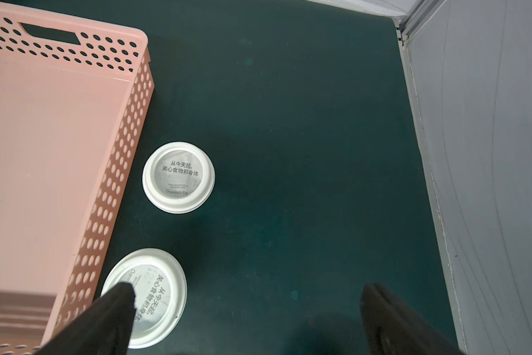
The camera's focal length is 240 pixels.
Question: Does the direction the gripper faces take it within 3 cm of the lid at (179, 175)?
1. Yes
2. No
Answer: 2

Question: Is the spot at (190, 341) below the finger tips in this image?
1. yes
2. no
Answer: 1

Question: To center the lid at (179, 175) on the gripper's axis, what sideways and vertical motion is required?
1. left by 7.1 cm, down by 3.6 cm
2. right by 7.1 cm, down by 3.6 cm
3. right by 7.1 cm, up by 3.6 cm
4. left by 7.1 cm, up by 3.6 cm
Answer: 1

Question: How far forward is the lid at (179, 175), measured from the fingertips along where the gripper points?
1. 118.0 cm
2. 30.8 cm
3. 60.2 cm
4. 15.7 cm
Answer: 4

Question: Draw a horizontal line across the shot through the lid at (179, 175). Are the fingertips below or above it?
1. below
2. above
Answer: 1

